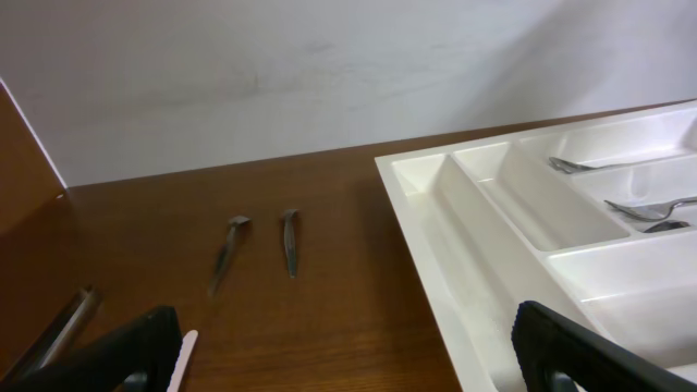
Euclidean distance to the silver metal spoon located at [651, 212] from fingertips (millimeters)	406
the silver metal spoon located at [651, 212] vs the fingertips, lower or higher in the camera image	higher
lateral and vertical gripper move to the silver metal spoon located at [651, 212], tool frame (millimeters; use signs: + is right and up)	309, -100
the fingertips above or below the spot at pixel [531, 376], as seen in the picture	above
